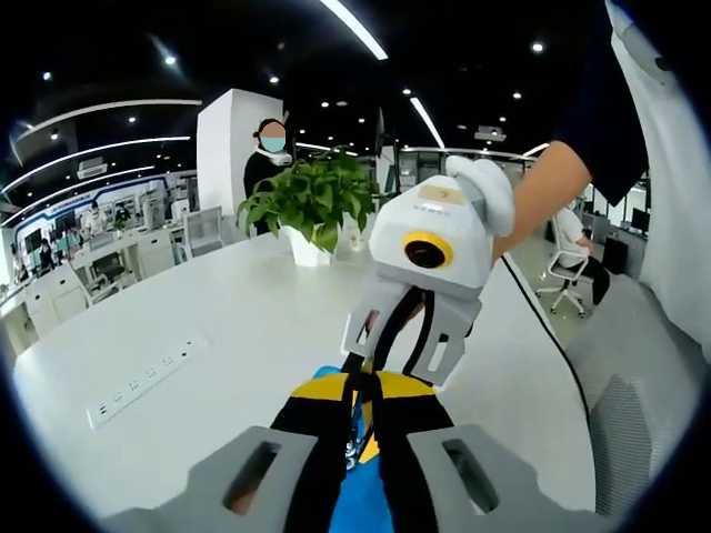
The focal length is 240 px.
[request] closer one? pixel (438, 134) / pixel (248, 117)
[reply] Pixel (248, 117) sits closer.
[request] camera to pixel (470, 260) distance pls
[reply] 0.12 meters from the camera.
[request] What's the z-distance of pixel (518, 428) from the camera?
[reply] 0.17 meters from the camera.
